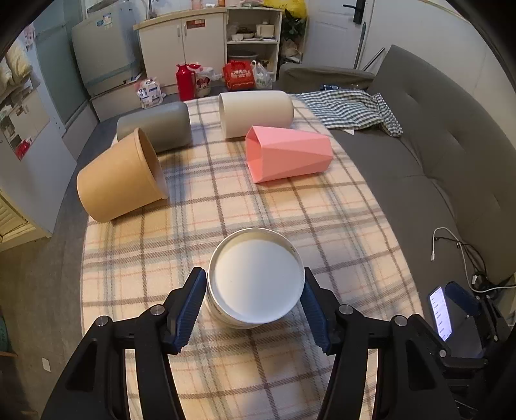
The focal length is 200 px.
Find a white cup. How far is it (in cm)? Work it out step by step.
Pixel: (255, 270)
Endpoints: (207, 275), (304, 281)
Size in the image = sqrt((304 - 207)^2 + (281 - 275)^2) = 97 px
Actual size ≈ 5.1 cm
Distance = focal length * actual size / size in the image = 200 * 5.1 / 97 = 10.5 cm
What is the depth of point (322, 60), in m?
1.234
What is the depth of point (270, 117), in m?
0.246
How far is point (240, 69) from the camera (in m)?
1.305
